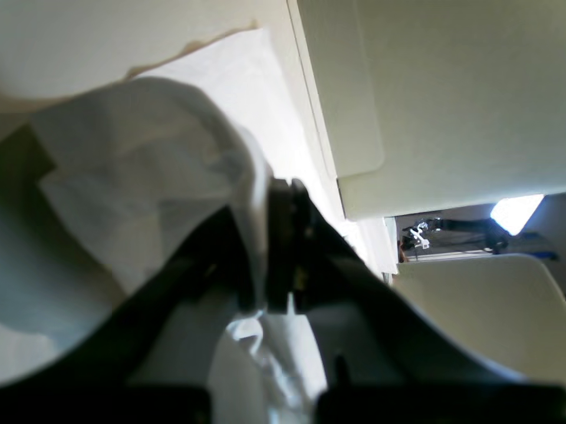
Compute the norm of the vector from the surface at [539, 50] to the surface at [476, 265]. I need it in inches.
28.0
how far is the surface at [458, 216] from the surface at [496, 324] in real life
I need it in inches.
23.4
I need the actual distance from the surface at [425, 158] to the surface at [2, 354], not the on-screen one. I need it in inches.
22.8
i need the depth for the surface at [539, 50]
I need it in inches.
18.4
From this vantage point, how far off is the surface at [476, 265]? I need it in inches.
39.8
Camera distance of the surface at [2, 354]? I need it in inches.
4.9
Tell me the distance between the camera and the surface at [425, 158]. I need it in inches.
21.8
